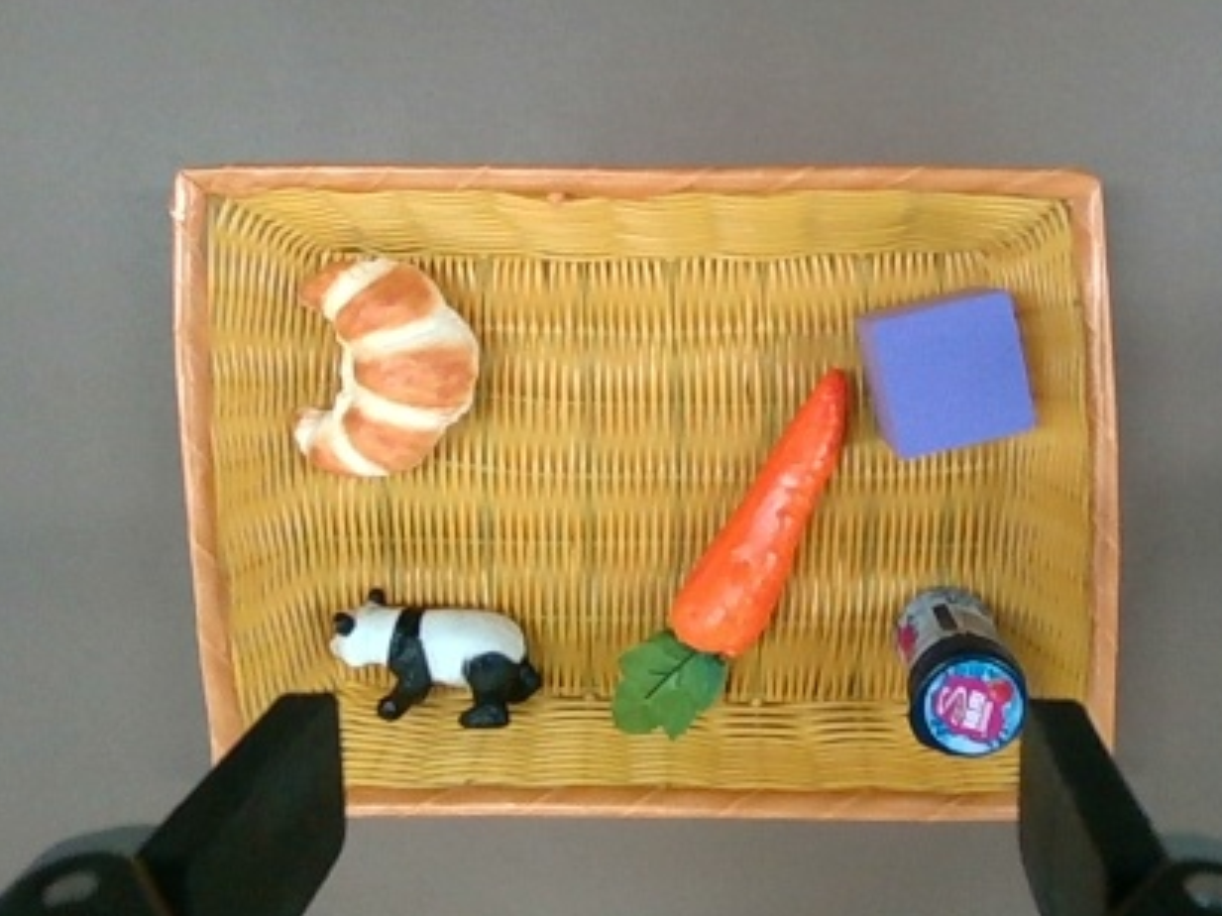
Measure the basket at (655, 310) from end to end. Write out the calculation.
Physical size ≈ 39.6 cm
Edge pixels: (187, 490), (1112, 494)
Size in the image = √((1112 − 187)² + (494 − 490)²) = 925 px
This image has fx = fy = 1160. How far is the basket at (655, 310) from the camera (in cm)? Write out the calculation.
Distance from the camera = focal length × physical size / size in the image = 1160 × 39.6 / 925 = 49.7 cm
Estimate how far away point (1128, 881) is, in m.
0.11
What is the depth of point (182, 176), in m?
0.49
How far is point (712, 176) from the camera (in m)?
0.49
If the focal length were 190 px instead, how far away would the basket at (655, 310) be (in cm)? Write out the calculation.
Distance from the camera = focal length × physical size / size in the image = 190 × 39.6 / 925 = 8.1 cm
